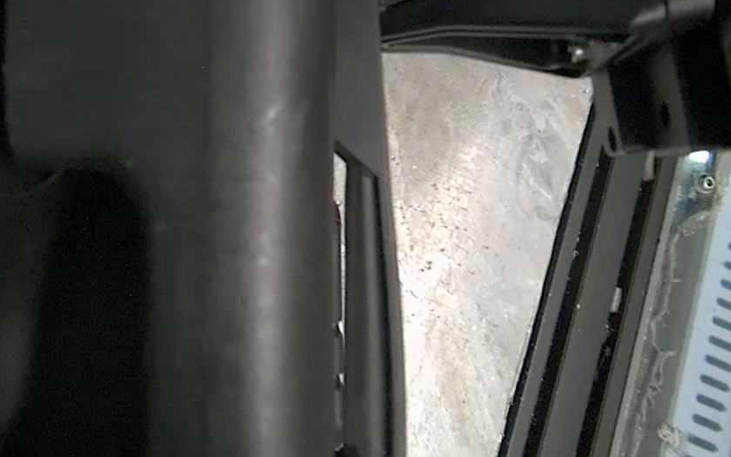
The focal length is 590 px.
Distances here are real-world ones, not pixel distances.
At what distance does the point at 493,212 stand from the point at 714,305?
0.143 metres

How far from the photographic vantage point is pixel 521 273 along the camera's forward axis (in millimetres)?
385

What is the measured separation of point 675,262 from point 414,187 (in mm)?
164

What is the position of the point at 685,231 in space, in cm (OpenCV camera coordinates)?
(18.7, -0.3, 41.3)

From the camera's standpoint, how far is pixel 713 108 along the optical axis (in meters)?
0.154

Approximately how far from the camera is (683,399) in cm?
40.9

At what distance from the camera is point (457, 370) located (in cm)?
37.2

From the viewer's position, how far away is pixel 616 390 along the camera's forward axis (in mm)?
398

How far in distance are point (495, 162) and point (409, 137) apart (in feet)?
0.181

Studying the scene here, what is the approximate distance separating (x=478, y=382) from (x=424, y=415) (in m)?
0.036

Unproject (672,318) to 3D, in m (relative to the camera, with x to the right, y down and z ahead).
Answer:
(0.174, 0.044, 0.409)

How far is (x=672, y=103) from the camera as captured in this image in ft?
0.521

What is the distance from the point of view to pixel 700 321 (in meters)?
0.414

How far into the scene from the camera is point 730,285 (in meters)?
0.421

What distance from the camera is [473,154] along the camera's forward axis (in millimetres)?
378

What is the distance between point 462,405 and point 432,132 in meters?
0.147

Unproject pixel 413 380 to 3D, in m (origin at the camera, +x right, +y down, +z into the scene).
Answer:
(0.022, 0.077, 0.364)
